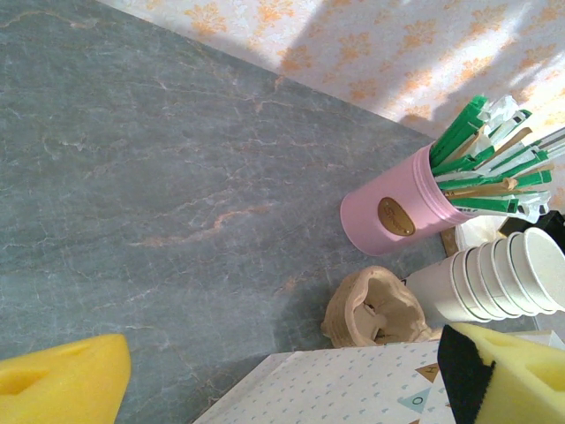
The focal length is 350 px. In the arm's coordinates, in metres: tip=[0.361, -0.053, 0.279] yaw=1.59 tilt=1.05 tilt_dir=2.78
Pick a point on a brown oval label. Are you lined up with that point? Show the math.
Brown oval label: at (393, 216)
Where the gripper would land if lowered vertically: (116, 377)
Offset right in the picture ≈ 0.272 m
Offset up in the picture ≈ 0.186 m
Picture right, in the arm's axes = (cos(yaw), sin(yaw)) = (cos(1.59), sin(1.59)) = (-0.019, 1.000)
Picture up, in the arm's axes = (-sin(yaw), cos(yaw)) = (-1.000, -0.019)
Move = offset right × picture right + offset up × picture up = 0.272 × (-0.019, 1.000) + 0.186 × (-1.000, -0.019) = (-0.191, 0.268) m
New position = tip + move = (0.361, -0.053) + (-0.191, 0.268) = (0.170, 0.215) m
Distance to move = √((-0.191)² + 0.268²) = 0.329 m
Lined up (within 0.02 m)? 0.329 ≥ 0.02, so no
